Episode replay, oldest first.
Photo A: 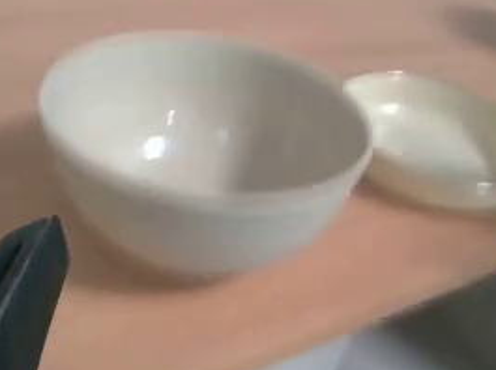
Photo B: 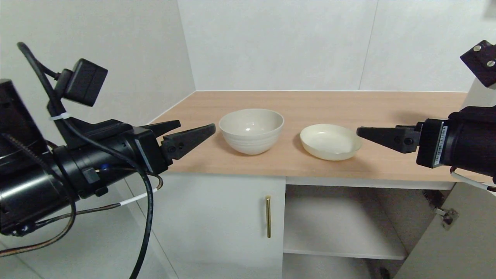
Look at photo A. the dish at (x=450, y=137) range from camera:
0.442 meters
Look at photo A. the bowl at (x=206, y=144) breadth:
0.131 meters
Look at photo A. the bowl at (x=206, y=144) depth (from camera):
0.328 meters
